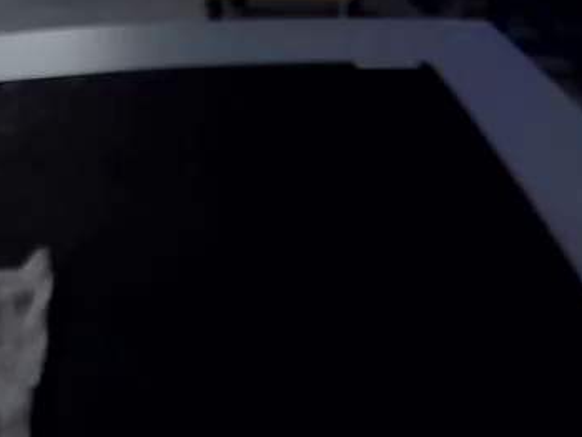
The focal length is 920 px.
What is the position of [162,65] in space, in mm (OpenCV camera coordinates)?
(-133, -161, 935)

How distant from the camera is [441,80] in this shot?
884 mm

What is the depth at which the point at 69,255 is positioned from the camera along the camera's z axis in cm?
55.0

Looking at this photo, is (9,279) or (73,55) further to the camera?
(73,55)

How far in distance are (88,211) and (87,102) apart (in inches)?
9.58

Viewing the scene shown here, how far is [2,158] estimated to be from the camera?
27.55 inches

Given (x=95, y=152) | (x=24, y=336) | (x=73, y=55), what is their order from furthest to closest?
(x=73, y=55)
(x=95, y=152)
(x=24, y=336)

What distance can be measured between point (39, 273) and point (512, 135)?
426 millimetres

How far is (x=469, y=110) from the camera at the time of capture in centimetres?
81.8

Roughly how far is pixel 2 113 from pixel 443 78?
426 mm

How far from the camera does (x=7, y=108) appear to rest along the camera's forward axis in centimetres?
81.5

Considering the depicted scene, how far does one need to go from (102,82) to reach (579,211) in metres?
0.481

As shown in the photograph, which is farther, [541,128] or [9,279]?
[541,128]

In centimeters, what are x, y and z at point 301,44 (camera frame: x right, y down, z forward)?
(1.3, -19.8, 101.7)

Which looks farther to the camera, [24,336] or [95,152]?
[95,152]

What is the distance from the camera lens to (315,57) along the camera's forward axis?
0.968 meters

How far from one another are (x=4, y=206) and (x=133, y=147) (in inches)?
5.27

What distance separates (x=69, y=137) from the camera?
0.742m

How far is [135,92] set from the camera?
0.846 meters

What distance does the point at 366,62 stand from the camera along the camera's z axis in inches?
37.60

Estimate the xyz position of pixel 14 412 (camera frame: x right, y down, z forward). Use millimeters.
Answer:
(-128, 88, 400)

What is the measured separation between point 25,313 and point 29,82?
1.529 feet

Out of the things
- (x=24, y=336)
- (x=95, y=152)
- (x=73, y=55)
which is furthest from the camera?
(x=73, y=55)
